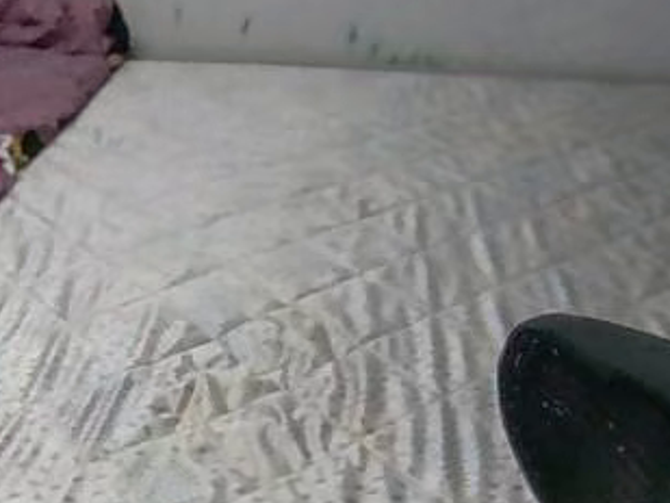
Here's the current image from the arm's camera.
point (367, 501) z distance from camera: 26 in
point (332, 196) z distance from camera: 44 in
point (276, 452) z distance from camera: 27 in
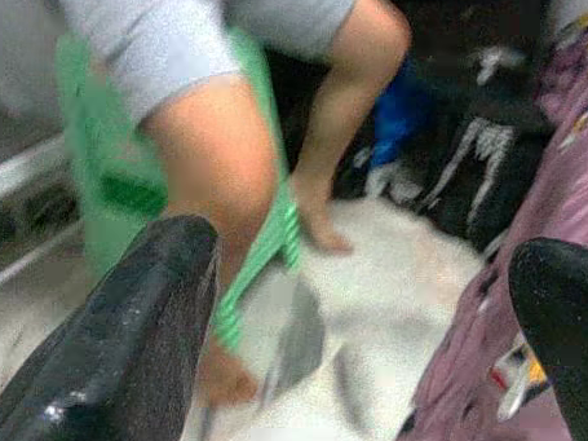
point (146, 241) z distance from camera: 3 in
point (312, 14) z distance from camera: 33 in
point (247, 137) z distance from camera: 23 in
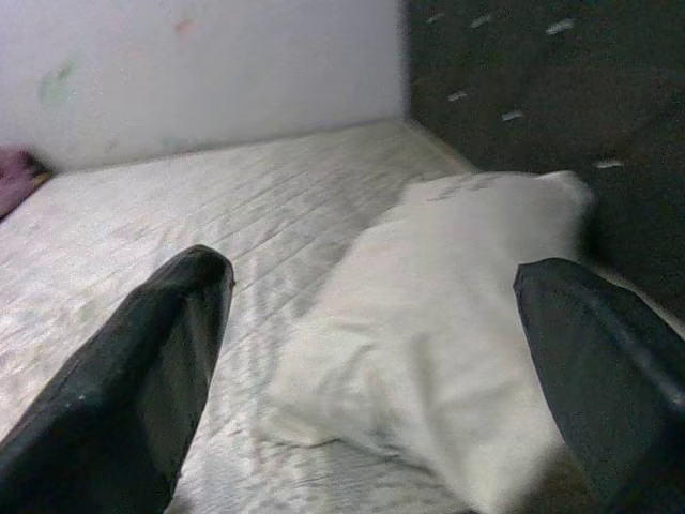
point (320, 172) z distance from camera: 49 in
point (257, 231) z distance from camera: 39 in
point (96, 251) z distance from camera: 40 in
